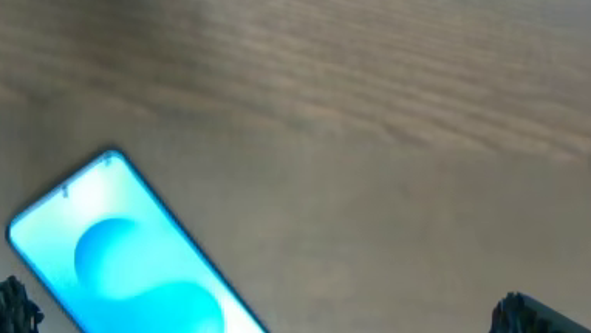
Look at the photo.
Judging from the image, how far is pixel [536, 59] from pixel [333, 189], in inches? Just about 9.6 in.
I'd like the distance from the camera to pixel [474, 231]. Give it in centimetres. I'd say 38.9 cm.
